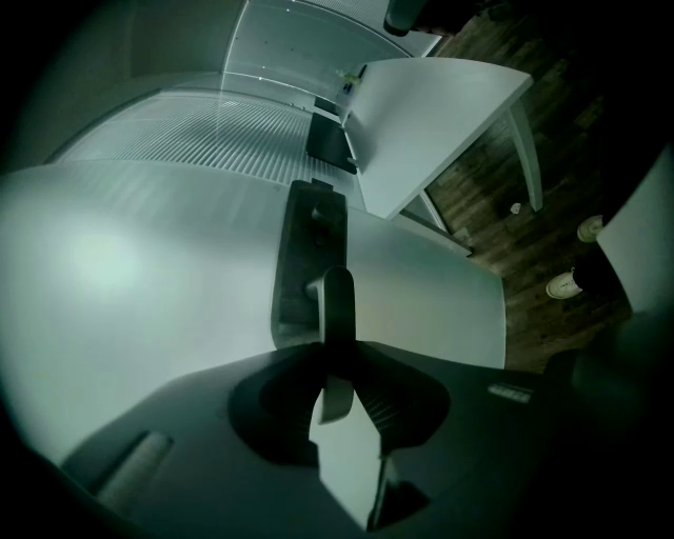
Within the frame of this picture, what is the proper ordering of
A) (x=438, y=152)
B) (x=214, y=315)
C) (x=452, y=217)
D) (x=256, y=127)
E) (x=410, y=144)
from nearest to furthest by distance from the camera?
(x=214, y=315) < (x=438, y=152) < (x=410, y=144) < (x=256, y=127) < (x=452, y=217)

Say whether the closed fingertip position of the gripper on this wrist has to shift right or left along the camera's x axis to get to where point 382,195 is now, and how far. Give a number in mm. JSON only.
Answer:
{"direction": "right", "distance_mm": 143}

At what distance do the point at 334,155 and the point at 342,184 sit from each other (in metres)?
0.158

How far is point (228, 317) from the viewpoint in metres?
0.241

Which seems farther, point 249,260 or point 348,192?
point 348,192

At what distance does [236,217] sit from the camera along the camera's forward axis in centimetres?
32.6

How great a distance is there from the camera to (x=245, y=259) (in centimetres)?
30.1

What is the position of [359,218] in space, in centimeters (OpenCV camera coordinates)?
(7.7, -15.9, 50.3)

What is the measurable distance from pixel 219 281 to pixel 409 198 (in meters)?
0.488

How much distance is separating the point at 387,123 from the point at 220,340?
85.2 centimetres

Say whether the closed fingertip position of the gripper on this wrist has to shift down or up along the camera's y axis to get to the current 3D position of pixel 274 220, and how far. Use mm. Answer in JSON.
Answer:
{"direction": "up", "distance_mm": 168}

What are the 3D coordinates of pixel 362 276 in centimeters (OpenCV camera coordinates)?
(6.9, 2.4, 40.6)

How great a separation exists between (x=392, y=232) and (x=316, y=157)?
15.96 inches

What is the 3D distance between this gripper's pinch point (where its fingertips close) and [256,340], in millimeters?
215

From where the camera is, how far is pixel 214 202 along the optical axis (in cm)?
31.4

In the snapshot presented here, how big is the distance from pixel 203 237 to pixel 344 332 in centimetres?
34.9

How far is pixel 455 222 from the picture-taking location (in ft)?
2.870

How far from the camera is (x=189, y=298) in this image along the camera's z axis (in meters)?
0.220

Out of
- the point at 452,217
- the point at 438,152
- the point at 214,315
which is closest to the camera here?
the point at 214,315

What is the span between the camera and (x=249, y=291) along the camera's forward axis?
10.97 inches

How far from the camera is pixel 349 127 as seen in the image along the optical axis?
86.1cm

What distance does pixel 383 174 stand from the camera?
48.9cm

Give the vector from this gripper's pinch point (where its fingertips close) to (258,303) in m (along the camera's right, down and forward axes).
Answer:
(-0.153, 0.016, 0.167)

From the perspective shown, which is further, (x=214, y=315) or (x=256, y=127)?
(x=256, y=127)

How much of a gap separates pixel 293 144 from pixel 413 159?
53.3 centimetres

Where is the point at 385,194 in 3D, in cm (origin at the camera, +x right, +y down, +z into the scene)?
(15.8, -23.2, 46.8)

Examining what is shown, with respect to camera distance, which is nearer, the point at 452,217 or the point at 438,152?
the point at 438,152
